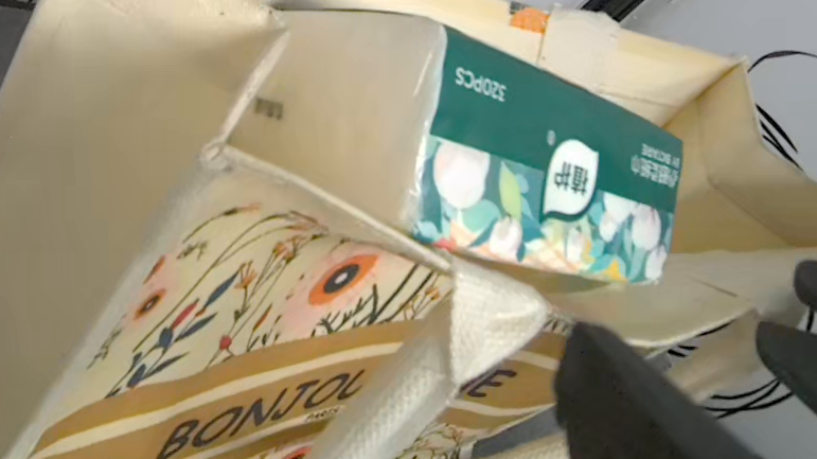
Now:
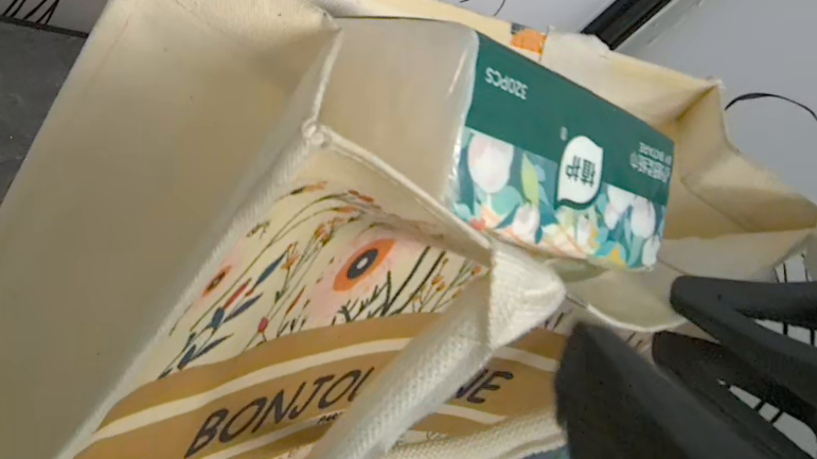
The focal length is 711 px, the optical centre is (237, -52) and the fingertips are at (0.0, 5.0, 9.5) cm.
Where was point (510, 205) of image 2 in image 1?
[486, 220]
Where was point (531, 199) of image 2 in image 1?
[511, 213]
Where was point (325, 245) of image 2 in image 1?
[290, 262]
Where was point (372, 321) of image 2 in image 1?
[359, 331]
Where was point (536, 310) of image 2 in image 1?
[511, 336]
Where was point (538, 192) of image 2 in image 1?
[520, 204]
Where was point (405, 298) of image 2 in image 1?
[395, 307]
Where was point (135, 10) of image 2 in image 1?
[66, 10]
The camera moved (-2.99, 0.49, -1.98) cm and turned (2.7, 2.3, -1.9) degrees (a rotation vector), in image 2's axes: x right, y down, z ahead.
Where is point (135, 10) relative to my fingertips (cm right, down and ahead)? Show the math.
Match in image 1: (66, 10)
Lens distortion: small
With the camera's turn undone = (66, 10) rotated by (-2.7, -2.3, 1.9) degrees = (32, 38)
Shift in x = 32 - 135 = -103 px
Pixels from centre = 32 - 237 = -205 px
Depth = (focal length * move right - pixels from centre * move ahead) / shift = (711 * (-2.99) - (-205) * (-1.98)) / (-103) = (-2125.89 - 405.9) / (-103) = -2531.79 / (-103) = 24.6 cm
Right of the camera: about -3.5 cm
Down from the camera: about 2.0 cm
Offset = (right, down, depth) - fingertips = (-3.5, 2.0, 24.6) - (0.0, 5.0, 9.5) = (-3.5, -3.0, 15.1) cm
Between the fingers? no
